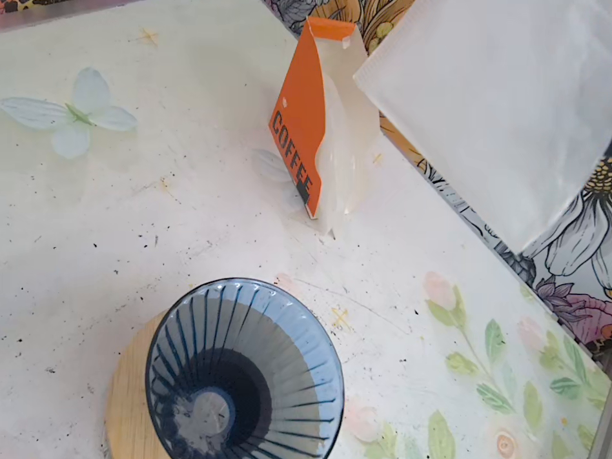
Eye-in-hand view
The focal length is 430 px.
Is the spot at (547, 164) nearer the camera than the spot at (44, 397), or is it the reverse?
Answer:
The spot at (547, 164).
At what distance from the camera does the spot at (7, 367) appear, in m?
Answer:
0.282m.
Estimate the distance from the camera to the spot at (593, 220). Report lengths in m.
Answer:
0.576m.
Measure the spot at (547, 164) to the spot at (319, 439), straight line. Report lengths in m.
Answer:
0.154m.
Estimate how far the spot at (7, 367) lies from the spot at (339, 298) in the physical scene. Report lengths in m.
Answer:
0.291m.
